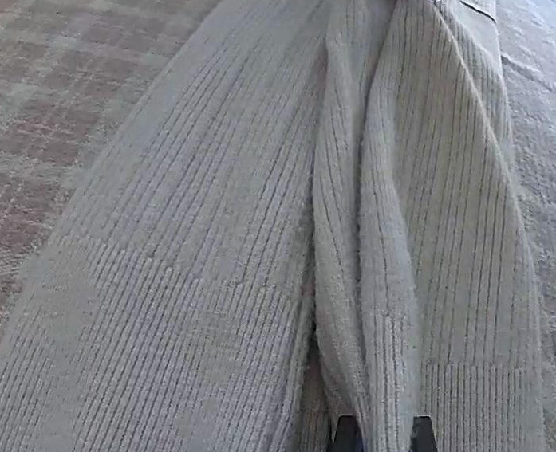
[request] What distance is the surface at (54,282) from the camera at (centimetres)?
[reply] 13.4 cm
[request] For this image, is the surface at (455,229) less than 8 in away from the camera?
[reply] yes
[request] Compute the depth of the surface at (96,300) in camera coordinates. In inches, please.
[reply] 5.2 in
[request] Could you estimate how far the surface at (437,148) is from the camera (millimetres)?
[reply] 185 mm
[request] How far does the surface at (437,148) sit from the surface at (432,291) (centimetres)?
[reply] 6.3 cm
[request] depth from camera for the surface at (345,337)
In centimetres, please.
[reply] 12.9 cm
